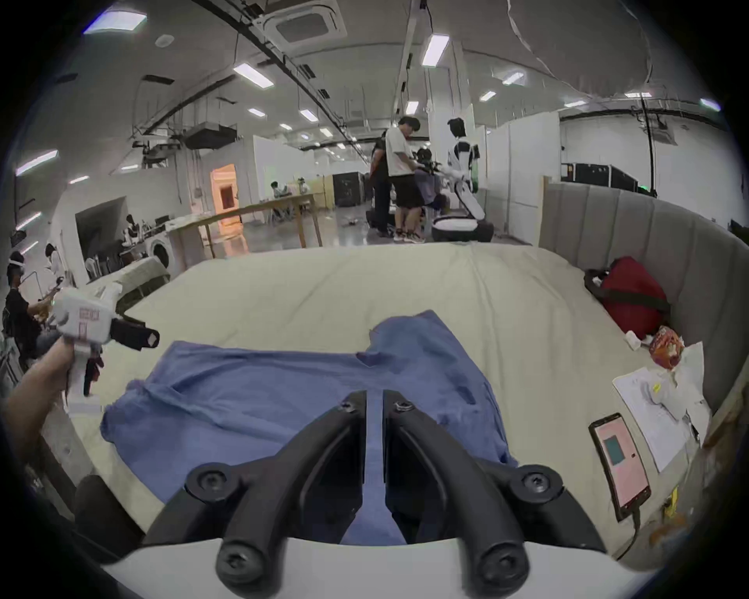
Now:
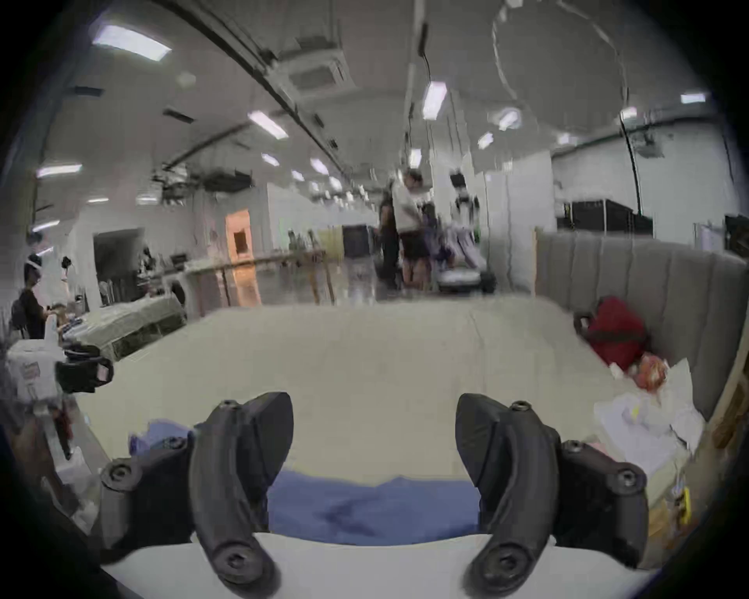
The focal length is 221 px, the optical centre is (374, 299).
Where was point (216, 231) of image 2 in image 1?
[201, 189]
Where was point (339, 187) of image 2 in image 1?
[330, 137]
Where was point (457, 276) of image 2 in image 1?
[453, 223]
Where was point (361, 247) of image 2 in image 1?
[352, 195]
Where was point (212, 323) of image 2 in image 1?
[189, 279]
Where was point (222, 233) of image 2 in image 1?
[208, 190]
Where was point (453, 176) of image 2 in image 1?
[452, 121]
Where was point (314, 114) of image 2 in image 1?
[304, 64]
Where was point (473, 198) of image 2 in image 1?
[473, 146]
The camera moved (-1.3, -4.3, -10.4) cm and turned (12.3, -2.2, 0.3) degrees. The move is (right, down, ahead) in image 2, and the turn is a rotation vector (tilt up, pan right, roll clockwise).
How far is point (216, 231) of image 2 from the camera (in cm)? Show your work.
In image 1: (201, 189)
Lens distortion: too large to triangulate
Depth ≈ 645.0 cm
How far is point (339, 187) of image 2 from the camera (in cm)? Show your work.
In image 1: (330, 137)
Lens distortion: too large to triangulate
Depth ≈ 765.8 cm
